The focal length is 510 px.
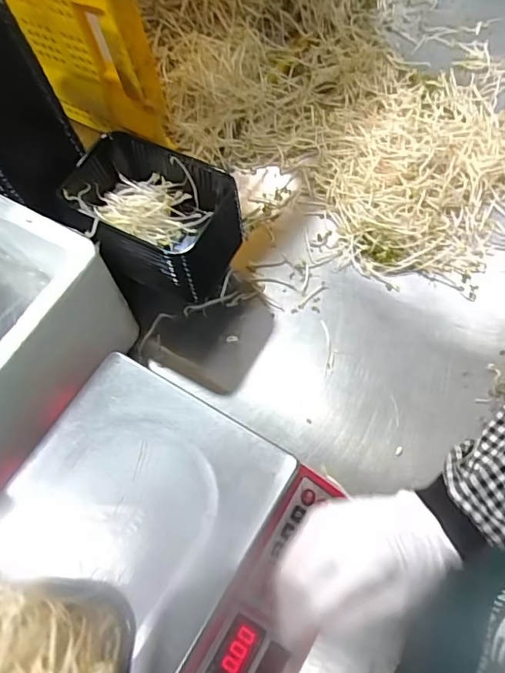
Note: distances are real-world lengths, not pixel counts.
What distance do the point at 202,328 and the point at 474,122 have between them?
521 millimetres

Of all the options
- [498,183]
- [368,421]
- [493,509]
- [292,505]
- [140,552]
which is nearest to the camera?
[493,509]

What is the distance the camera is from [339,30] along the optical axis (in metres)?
0.900

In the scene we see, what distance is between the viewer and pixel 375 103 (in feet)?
2.638

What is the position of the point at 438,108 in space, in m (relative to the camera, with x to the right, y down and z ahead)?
(0.287, -0.352, 0.786)

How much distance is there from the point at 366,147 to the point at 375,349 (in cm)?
31.4

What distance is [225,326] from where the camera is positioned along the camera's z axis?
0.652 metres

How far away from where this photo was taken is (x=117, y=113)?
70.2 centimetres

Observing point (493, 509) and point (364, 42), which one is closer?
point (493, 509)

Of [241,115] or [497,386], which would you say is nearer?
[497,386]

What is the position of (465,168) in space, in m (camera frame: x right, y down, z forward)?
(0.301, -0.238, 0.720)

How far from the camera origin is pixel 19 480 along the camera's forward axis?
0.463m

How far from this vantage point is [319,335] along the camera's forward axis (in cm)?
63.5

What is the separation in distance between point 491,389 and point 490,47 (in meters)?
0.626

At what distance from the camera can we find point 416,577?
0.359m

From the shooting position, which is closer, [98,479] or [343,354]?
[98,479]

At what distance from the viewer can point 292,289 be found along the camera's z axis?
0.667 meters

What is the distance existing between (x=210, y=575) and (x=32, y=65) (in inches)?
21.20

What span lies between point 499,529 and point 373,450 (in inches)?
8.43

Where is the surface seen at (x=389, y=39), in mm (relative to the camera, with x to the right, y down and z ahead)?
(243, -525, 899)

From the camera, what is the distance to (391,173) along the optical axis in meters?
0.713

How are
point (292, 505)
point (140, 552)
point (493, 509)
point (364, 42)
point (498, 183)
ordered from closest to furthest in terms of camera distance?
point (493, 509) < point (140, 552) < point (292, 505) < point (498, 183) < point (364, 42)

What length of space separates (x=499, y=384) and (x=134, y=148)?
0.512 m
